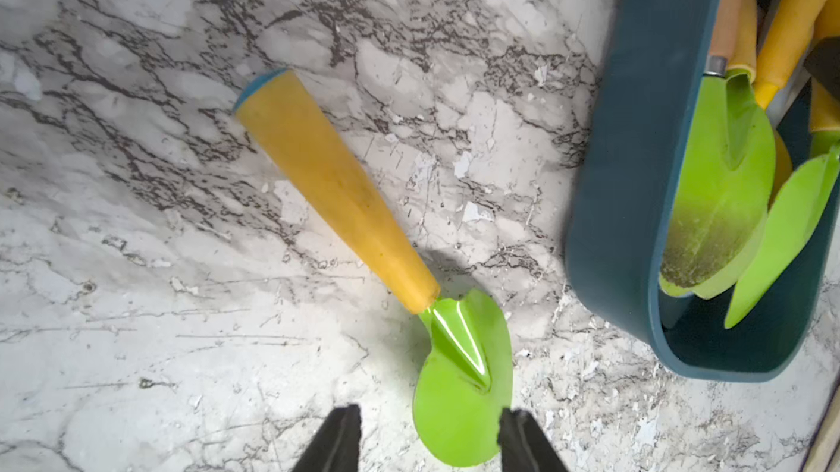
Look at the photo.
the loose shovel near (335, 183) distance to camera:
14.4 centimeters
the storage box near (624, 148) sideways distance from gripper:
Right: 9.9 centimeters
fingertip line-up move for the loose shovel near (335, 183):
Left: 3.3 centimeters, then up: 2.8 centimeters
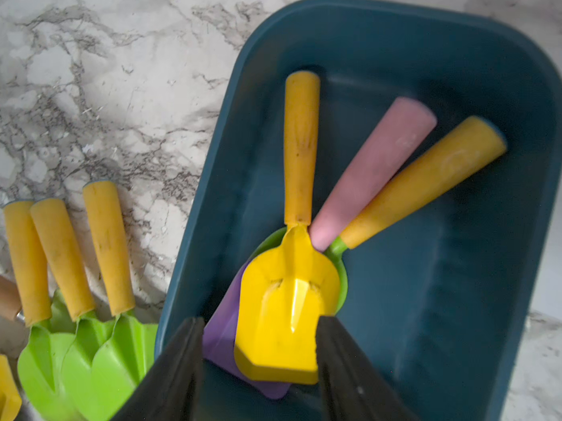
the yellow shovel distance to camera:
16.7 centimeters
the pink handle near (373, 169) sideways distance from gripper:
Right: 7.0 centimeters
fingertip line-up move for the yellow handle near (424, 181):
Right: 9.7 centimeters, then up: 2.0 centimeters
